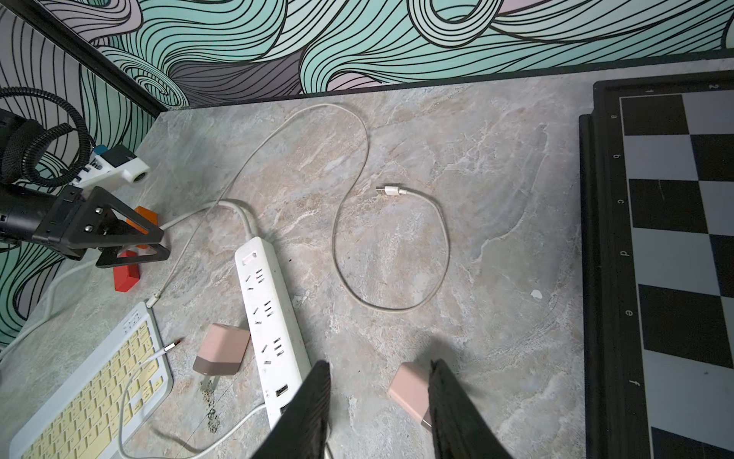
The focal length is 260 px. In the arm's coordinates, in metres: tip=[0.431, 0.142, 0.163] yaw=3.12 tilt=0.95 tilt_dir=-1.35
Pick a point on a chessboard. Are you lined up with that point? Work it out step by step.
Chessboard: pixel (658, 128)
Going straight down, the gripper lands at: (430, 365)
Offset right in the picture ≈ 0.201 m
Offset up in the picture ≈ 0.162 m
Picture right, in the arm's axes = (cos(yaw), sin(yaw)) = (cos(3.12), sin(3.12)) = (-1.000, 0.022)
Picture up, in the arm's axes = (-sin(yaw), cos(yaw)) = (-0.022, -1.000)
Move = offset right × picture right + offset up × picture up = 0.201 × (-1.000, 0.022) + 0.162 × (-0.022, -1.000) = (-0.205, -0.158) m
Target = tip + move = (0.431, 0.142) + (-0.205, -0.158) = (0.226, -0.016) m
Distance to move = √((-0.205)² + (-0.158)²) = 0.259 m
Lined up (within 0.02 m)? 0.259 ≥ 0.02, so no
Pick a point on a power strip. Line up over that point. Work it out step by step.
Power strip: pixel (281, 357)
Going straight down, the gripper lands at: (430, 365)
Offset right in the picture ≈ -0.141 m
Offset up in the picture ≈ 0.004 m
Picture right, in the arm's axes = (cos(yaw), sin(yaw)) = (cos(3.12), sin(3.12)) = (-1.000, 0.022)
Picture up, in the arm's axes = (-sin(yaw), cos(yaw)) = (-0.022, -1.000)
Move = offset right × picture right + offset up × picture up = -0.141 × (-1.000, 0.022) + 0.004 × (-0.022, -1.000) = (0.141, -0.007) m
Target = tip + move = (0.431, 0.142) + (0.141, -0.007) = (0.572, 0.135) m
Distance to move = √(0.141² + (-0.007)²) = 0.141 m
Lined up to begin with (within 0.02 m)? 0.141 ≥ 0.02, so no
